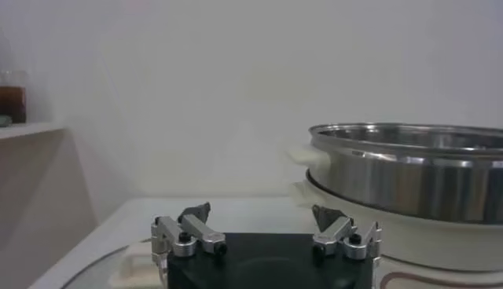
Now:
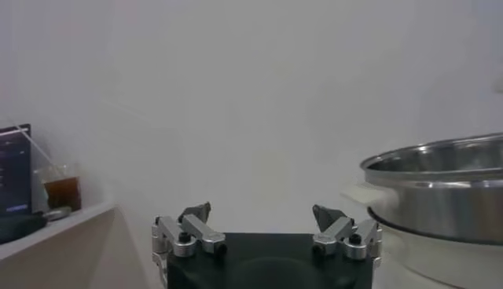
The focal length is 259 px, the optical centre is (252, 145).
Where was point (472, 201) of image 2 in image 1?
[393, 174]
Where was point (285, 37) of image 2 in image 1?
out of view
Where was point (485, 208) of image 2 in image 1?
[401, 182]
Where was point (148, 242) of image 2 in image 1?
[97, 169]
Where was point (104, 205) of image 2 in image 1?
[53, 124]
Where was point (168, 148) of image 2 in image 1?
[130, 78]
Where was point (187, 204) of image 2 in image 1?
[142, 139]
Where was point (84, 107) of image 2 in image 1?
[38, 10]
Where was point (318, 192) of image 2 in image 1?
[274, 152]
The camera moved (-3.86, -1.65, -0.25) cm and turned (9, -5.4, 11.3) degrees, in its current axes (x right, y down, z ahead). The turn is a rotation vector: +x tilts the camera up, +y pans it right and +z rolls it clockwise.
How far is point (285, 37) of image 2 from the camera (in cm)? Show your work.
Same point in image 1: out of view, so can't triangulate
Depth by eye ~ 68.7 cm
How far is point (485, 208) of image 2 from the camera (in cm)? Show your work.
Same point in image 1: (401, 182)
Lens distortion: small
Corrected for the turn = (401, 182) rotated by (-9, 5.4, -11.3) degrees = (449, 193)
Disparity in x = 449 - 485 = -36 px
Pixels from centre = 449 - 252 = 197 px
Depth = (focal length * move right - pixels from centre * move ahead) / disparity = (259 * (-3.86) - 197 * (-0.25)) / (-36) = (-999.74 - (-49.25)) / (-36) = -950.49 / (-36) = 26.4 cm
